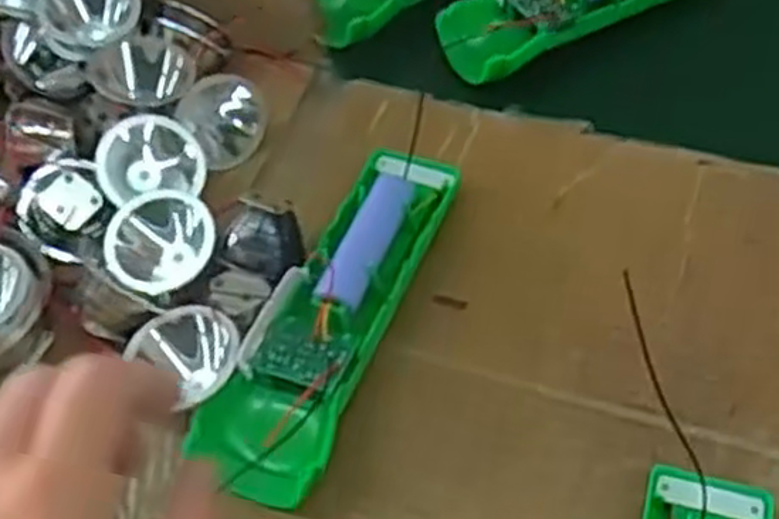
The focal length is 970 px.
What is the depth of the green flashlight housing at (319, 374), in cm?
37.6
